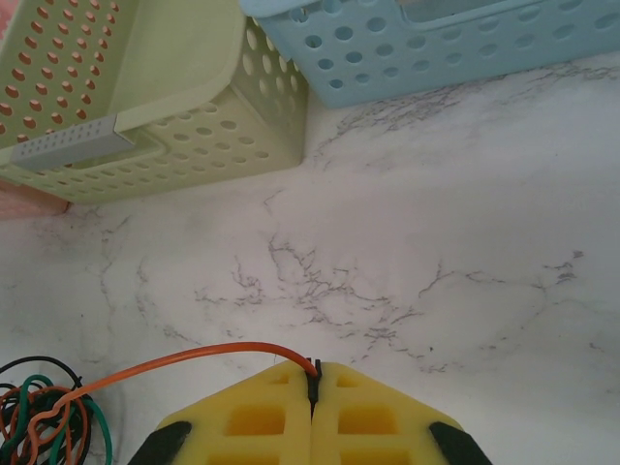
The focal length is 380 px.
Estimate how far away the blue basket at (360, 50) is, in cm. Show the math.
True size ~ 14.5 cm
Edge pixels: (281, 53), (600, 53)
Apparent size = 600 - 281 = 319 px
Distance from the camera = focal length * true size / apparent size = 380 * 14.5 / 319 = 17.3 cm
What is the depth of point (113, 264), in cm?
26.7
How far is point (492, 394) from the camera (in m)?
0.149
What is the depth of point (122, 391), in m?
0.226
